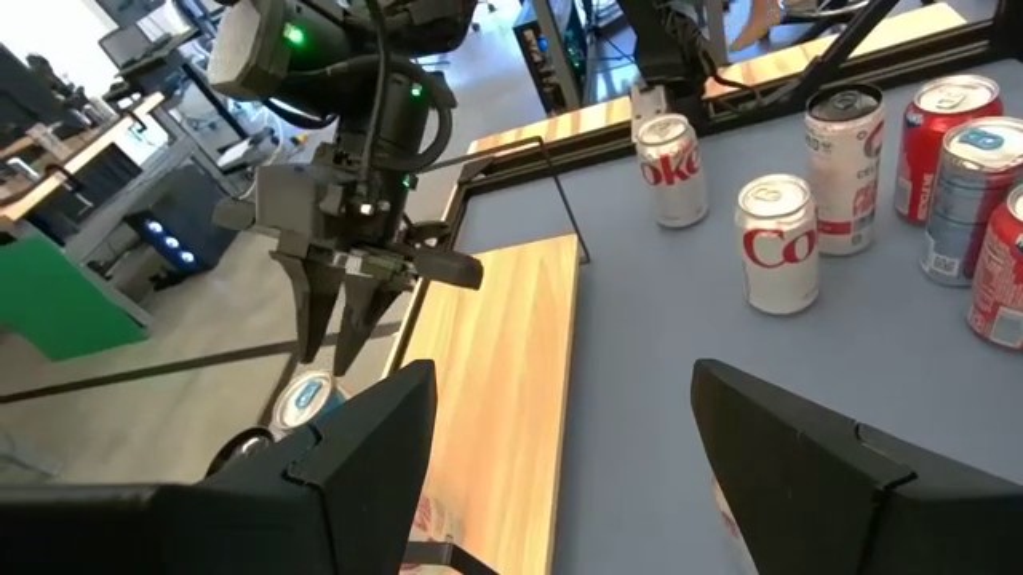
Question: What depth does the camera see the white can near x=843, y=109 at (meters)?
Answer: 0.43

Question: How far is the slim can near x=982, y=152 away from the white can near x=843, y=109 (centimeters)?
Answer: 10

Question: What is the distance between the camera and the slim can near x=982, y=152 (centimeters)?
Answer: 37

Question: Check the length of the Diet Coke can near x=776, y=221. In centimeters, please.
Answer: 13

